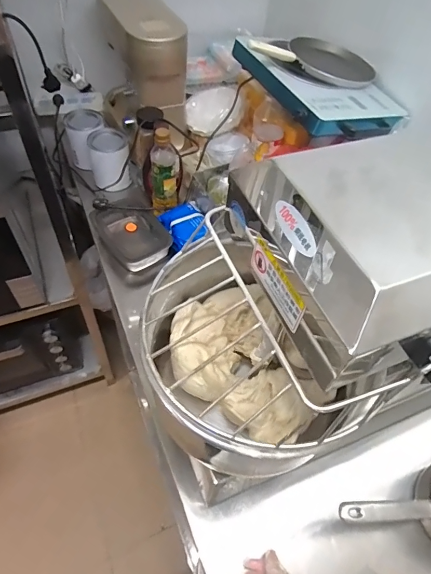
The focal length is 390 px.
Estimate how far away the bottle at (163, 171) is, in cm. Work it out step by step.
Endpoints: (162, 127), (162, 213)
Physical size ≈ 19.8 cm
Size in pixels = 213 - 127 = 86 px
Distance from the camera = focal length · physical size / size in pixels = 390 · 19.8 / 86 = 89.8 cm
